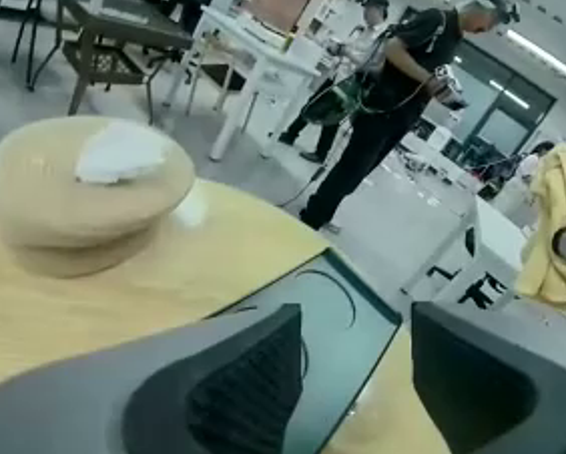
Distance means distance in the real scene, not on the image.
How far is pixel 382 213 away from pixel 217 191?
239.3cm

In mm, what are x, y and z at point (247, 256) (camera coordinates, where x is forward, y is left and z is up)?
(454, 51, -42)

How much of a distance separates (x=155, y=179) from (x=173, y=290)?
0.125m

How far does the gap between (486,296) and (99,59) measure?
3.015 meters

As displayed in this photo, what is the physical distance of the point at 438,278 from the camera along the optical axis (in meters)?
2.223

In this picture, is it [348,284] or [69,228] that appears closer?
[69,228]

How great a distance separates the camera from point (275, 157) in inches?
99.28

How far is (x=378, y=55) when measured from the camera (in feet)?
4.538

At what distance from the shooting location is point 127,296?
1.060 feet

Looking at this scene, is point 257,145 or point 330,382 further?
point 257,145

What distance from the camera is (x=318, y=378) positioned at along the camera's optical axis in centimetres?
28.0

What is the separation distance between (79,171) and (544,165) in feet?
1.383

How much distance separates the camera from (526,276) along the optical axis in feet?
0.690

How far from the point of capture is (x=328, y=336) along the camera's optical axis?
1.058 ft

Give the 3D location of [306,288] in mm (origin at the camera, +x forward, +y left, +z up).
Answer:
(358, -25, -71)

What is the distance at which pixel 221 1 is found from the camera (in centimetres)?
301.9

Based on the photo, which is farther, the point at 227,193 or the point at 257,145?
the point at 257,145

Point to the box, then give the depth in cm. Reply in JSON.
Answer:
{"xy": [336, 344], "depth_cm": 31.8}
